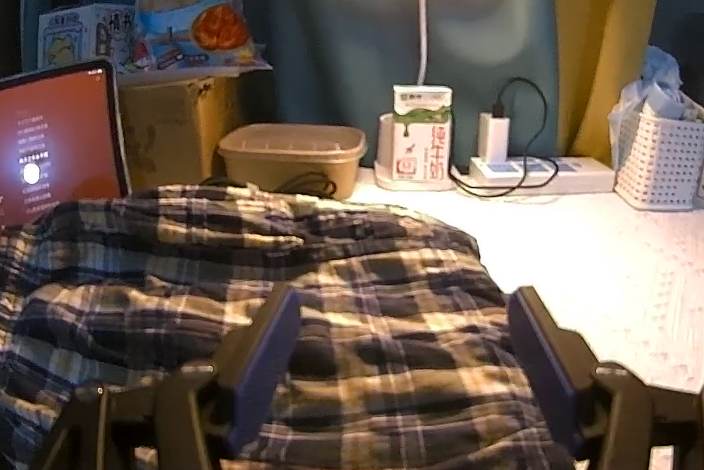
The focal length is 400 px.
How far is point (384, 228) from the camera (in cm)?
22.8
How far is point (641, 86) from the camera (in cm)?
44.1
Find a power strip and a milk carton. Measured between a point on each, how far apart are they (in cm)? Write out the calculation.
Power strip: at (581, 175), depth ≈ 46.4 cm
Milk carton: at (419, 108), depth ≈ 43.4 cm
Gap in the image plane ≈ 21.8 cm
Depth gap = 46.4 - 43.4 = 3.0 cm
Total distance = √(gap in the image plane² + depth gap²) = √(21.8² + 3.0²) = 22.0 cm
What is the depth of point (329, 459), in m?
0.107
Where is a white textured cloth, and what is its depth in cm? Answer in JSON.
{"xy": [689, 298], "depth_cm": 26.3}
